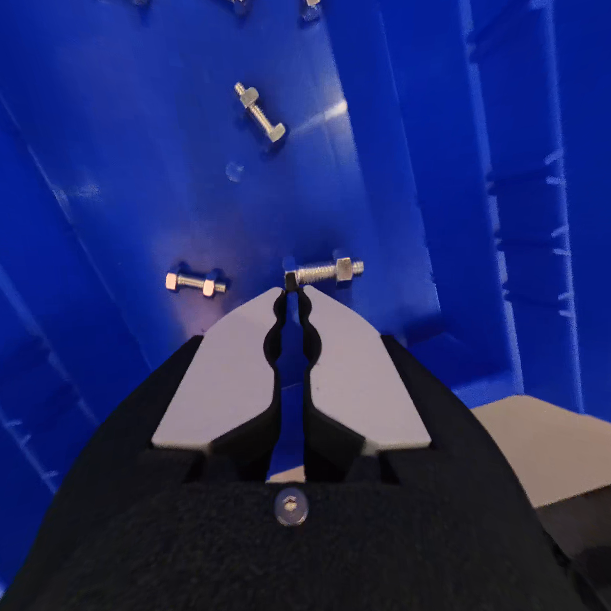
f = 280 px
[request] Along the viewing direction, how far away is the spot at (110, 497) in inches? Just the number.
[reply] 2.0
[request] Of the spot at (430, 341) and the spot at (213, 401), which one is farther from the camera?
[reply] spot at (430, 341)
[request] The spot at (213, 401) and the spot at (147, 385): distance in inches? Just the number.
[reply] 0.8
